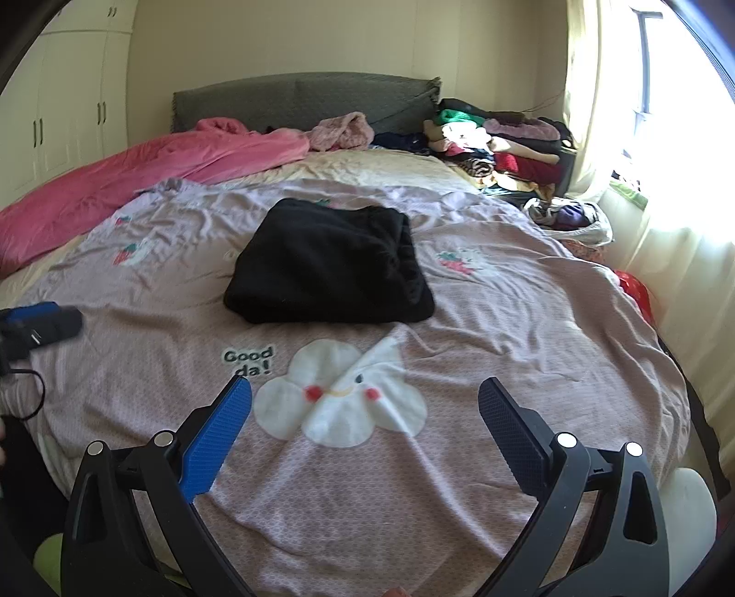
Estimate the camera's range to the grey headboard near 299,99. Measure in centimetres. 165.4 centimetres.
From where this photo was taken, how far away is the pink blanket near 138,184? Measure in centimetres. 65.2 centimetres.
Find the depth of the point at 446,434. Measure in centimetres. 18.5 centimetres.
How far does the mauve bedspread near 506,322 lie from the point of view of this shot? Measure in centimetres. 27.9 centimetres.
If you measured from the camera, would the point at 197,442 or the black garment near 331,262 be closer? The point at 197,442.
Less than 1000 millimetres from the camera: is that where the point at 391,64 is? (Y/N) N.
